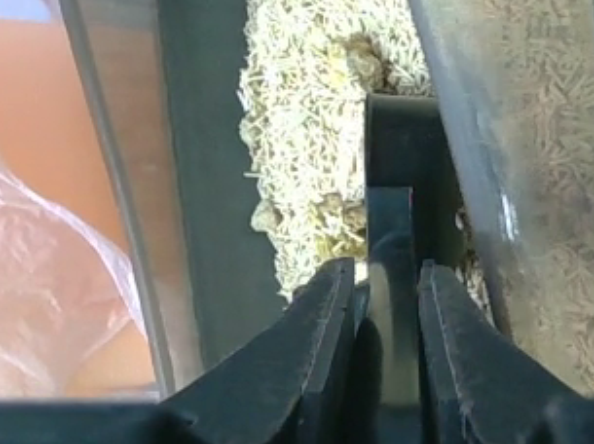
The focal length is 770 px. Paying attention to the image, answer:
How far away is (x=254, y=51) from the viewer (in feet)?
1.158

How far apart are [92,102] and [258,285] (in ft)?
0.343

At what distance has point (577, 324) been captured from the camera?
0.123 metres

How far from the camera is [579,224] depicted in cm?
12.4

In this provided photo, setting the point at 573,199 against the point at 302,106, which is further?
the point at 302,106

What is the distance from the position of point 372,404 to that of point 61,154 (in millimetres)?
272

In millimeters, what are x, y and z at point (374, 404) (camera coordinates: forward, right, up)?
(103, 11, -24)

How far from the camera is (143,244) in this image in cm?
32.4

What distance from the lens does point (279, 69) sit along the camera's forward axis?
333mm

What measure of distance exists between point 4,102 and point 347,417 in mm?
275

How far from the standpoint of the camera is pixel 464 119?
131mm

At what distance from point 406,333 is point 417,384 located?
0.014 metres

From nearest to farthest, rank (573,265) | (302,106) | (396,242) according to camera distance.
(573,265), (396,242), (302,106)

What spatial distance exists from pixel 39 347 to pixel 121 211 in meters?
0.083

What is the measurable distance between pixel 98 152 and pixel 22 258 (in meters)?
0.055

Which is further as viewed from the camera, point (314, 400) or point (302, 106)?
point (302, 106)

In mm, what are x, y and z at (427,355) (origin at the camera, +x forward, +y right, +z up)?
(98, 17, -17)

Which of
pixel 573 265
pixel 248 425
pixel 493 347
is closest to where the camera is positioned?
pixel 248 425

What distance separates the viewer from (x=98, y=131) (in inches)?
12.75

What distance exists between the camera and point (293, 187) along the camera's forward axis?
1.096 feet

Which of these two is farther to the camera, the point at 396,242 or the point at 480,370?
the point at 396,242

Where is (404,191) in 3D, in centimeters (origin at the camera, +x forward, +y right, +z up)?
(19.0, 2.7, 0.8)

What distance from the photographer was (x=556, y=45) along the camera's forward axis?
0.129m
